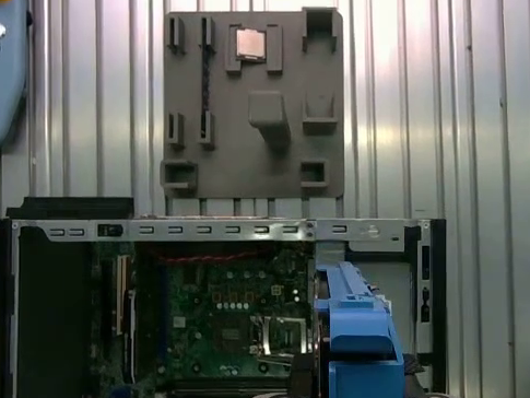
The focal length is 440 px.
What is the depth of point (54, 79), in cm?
50.6
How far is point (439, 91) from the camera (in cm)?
51.8
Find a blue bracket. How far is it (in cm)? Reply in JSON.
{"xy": [366, 361], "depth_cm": 12.5}
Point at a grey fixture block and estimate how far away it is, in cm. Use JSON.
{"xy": [255, 79], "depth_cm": 50.2}
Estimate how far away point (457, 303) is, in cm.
51.1
